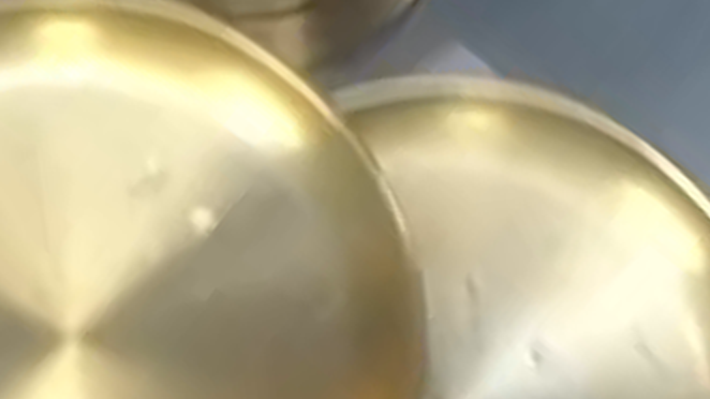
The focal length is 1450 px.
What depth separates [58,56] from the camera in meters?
0.357

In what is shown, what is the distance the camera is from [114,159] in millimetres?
360

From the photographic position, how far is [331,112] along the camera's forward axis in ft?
1.190

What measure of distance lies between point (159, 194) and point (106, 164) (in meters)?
0.015

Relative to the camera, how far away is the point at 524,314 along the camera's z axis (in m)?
0.372

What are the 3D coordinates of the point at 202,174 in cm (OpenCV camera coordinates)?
(-3.8, -0.6, 36.0)

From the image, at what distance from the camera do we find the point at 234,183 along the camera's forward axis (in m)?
0.360

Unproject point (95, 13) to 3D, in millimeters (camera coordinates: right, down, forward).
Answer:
(-64, -46, 358)

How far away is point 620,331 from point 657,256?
21mm

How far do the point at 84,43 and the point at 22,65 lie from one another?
0.016 meters

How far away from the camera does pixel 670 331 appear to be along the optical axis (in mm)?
375

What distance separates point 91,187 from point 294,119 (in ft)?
0.175

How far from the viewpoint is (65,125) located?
0.359 meters

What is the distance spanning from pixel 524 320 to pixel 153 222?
3.84 inches

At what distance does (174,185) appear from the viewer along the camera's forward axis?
360mm

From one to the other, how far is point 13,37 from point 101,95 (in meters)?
0.026

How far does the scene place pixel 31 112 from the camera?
358 mm

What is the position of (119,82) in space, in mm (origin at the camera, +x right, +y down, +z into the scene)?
(-58, -29, 359)
